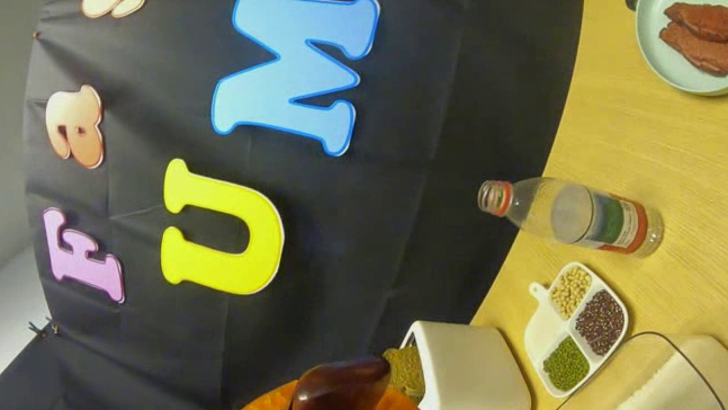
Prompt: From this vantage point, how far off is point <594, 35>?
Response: roughly 17.3 inches

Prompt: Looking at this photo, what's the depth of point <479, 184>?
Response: roughly 25.9 inches

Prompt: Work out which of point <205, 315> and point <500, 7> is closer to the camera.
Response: point <500, 7>

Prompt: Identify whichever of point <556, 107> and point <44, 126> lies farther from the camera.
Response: point <44, 126>

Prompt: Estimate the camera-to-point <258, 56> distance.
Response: roughly 24.5 inches

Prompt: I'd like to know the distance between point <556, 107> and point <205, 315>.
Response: roughly 36.9 inches

